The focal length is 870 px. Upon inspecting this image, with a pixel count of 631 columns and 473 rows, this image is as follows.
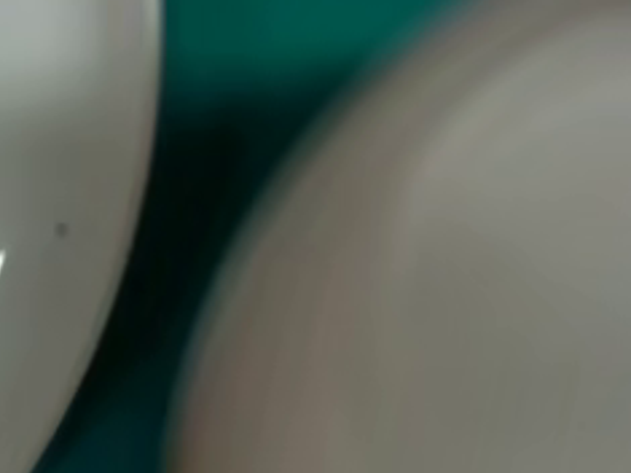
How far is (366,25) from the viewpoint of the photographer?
0.122 m

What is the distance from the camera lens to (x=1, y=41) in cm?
11.6

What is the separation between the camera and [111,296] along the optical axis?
0.384ft

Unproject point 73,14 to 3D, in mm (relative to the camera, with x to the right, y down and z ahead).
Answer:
(-33, -30, 117)

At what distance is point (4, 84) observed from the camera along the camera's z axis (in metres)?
0.116

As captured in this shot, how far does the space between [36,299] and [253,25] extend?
0.047 meters

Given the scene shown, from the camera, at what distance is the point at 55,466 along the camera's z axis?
0.117 meters

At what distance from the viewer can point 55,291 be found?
0.115 metres

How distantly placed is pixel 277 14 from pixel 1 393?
64 millimetres

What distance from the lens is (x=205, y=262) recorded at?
0.119 m

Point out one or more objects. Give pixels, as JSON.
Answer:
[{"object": "white bowl", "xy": [629, 372]}]

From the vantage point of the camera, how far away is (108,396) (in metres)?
0.118

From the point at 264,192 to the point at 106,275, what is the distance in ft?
0.080

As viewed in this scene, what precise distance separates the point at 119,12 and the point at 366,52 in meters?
0.034

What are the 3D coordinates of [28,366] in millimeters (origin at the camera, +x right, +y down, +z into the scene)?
(-39, 18, 114)
